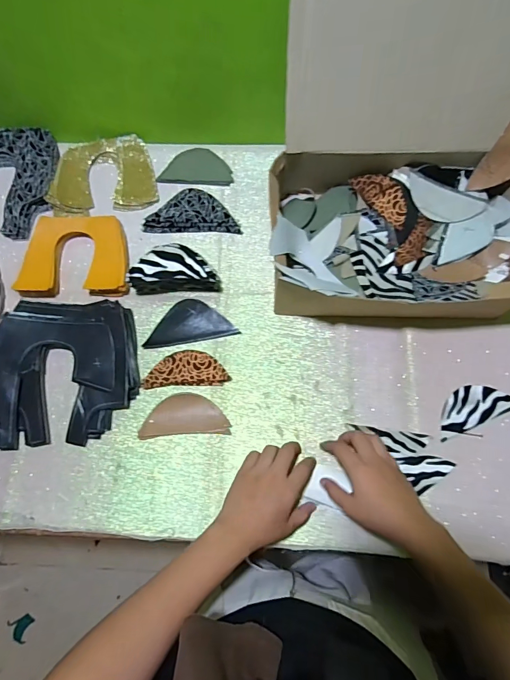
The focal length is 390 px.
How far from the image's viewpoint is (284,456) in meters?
0.46

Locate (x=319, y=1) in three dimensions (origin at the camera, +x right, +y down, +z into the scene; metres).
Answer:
(0.070, -0.371, 0.433)

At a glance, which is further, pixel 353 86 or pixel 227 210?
pixel 227 210

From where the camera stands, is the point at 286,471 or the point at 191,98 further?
the point at 191,98

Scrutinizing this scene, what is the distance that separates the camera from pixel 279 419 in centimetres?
52.0

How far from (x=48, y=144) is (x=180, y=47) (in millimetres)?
261

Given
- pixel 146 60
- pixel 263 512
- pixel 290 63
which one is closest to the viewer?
pixel 263 512

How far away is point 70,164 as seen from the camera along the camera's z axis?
623mm

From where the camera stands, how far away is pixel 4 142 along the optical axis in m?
0.61

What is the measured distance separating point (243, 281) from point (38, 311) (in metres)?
0.29

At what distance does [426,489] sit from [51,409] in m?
0.49

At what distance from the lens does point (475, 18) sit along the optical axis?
0.44m

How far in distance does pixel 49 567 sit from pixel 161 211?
106.9 cm

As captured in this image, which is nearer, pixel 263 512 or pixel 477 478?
pixel 263 512

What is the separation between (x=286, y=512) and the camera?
42.6 cm

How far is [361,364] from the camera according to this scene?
21.26 inches

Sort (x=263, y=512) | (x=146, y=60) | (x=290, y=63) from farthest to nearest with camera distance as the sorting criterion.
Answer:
1. (x=146, y=60)
2. (x=290, y=63)
3. (x=263, y=512)

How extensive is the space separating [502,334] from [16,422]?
66.6cm

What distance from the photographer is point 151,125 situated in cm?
61.9

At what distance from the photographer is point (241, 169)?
63.1 centimetres

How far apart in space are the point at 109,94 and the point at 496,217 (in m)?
0.58

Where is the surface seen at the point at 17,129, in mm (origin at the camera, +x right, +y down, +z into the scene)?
(-382, -337, 620)

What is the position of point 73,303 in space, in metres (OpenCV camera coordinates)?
(-0.265, -0.052, 0.564)
